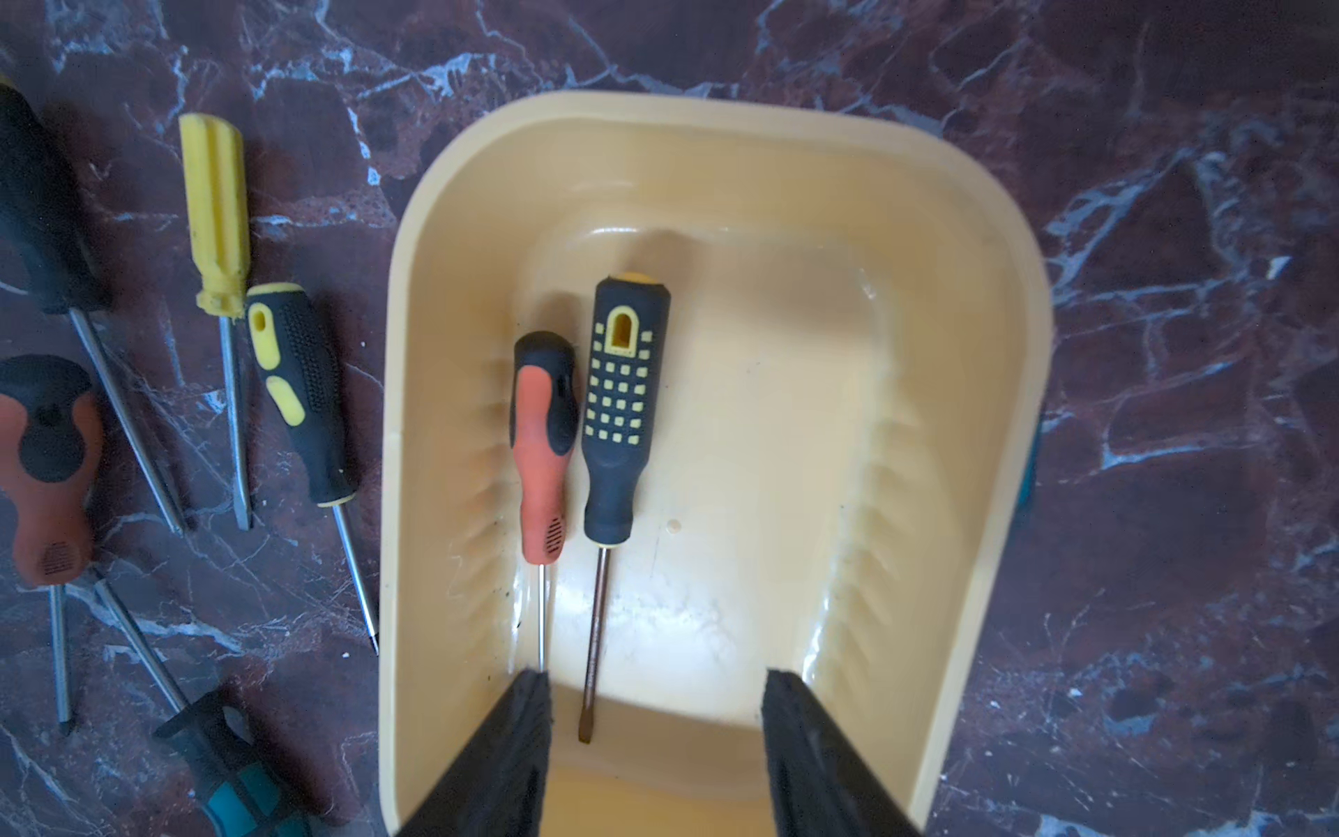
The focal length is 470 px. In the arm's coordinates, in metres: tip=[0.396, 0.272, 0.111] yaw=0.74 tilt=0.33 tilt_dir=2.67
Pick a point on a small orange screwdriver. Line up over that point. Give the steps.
Small orange screwdriver: pixel (546, 420)
Where the gripper would land: (685, 515)
Error right in the image ≈ -0.048 m
Error up in the image ≈ 0.040 m
Image right, in the arm's axes = (cos(yaw), sin(yaw)) = (cos(0.74), sin(0.74)) = (0.738, 0.674)
Image up, in the arm's axes = (-sin(yaw), cos(yaw)) = (-0.674, 0.738)
Move = error right × image right + error up × image up = -0.048 × (0.738, 0.674) + 0.040 × (-0.674, 0.738) = (-0.062, -0.003) m
Goal = tip + move = (0.396, 0.272) + (-0.062, -0.003) = (0.334, 0.269) m
Distance to move = √((-0.062)² + (-0.003)²) = 0.062 m
Already lined up (within 0.02 m)? 0.062 ≥ 0.02, so no
